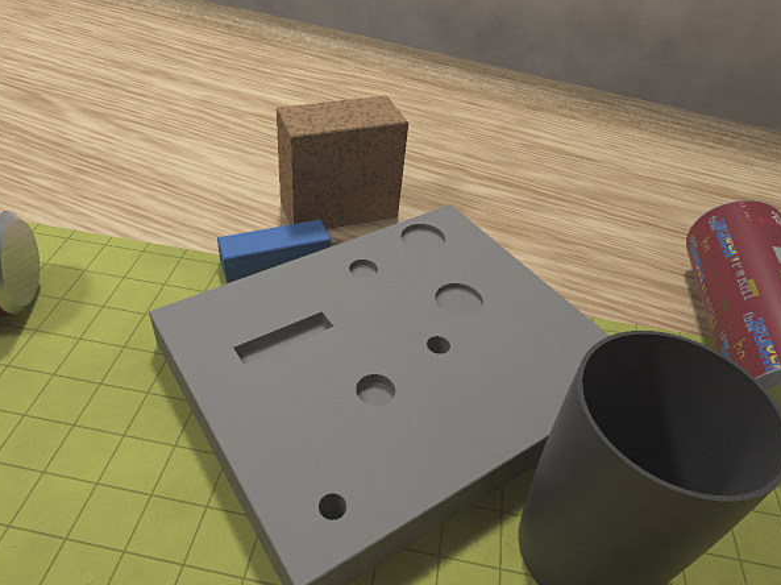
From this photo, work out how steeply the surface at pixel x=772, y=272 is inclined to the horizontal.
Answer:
Roughly 18°
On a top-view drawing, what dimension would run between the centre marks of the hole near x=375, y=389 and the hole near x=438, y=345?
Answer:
Roughly 4 centimetres
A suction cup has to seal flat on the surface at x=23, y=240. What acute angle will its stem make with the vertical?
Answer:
Roughly 90°
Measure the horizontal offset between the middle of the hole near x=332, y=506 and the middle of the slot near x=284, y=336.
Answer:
Roughly 9 centimetres
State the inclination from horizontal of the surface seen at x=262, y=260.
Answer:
Roughly 90°
